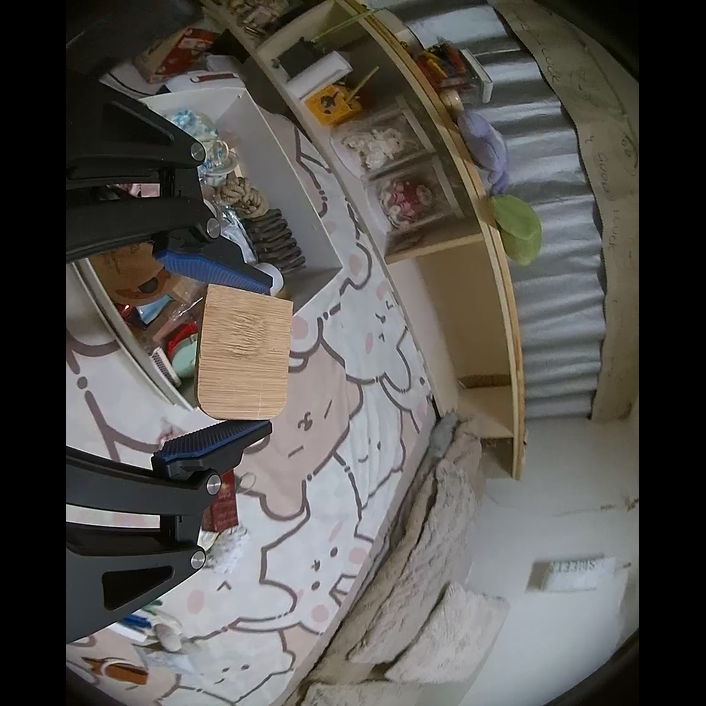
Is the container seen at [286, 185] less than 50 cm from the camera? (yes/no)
yes
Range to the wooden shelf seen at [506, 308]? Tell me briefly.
Somewhere near 54 cm.
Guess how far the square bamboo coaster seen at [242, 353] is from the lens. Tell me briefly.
Roughly 11 cm from the viewpoint.
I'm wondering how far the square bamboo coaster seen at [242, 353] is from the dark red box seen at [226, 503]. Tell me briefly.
Roughly 27 cm.
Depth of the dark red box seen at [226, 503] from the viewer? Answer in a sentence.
It's roughly 28 cm from the lens.
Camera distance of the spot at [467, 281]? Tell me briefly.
About 80 cm from the camera.
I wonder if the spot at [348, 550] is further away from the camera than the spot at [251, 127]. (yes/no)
yes
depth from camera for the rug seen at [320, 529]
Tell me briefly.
Depth: 44 cm.
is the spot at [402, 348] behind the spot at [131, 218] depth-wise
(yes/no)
yes
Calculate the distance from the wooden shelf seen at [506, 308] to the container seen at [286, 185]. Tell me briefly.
approx 54 cm
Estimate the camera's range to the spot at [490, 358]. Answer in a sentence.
The depth is 93 cm.
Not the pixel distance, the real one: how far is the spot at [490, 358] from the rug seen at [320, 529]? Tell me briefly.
Looks like 86 cm.
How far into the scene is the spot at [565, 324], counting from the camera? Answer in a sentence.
It's about 73 cm away.
